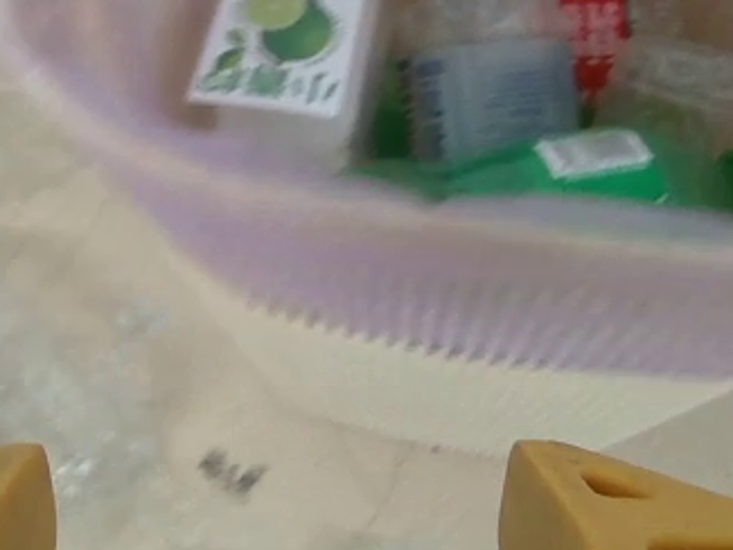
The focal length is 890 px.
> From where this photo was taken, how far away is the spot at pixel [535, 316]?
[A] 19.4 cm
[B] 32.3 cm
A
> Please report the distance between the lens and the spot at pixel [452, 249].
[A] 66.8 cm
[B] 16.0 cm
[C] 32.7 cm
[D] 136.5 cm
B
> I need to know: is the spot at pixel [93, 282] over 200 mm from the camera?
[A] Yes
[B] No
A
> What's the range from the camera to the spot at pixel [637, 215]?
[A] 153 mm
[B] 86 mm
A
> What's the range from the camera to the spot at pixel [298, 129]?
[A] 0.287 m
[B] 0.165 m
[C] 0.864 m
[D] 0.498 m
A
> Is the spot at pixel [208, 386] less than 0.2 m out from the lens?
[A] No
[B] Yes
A
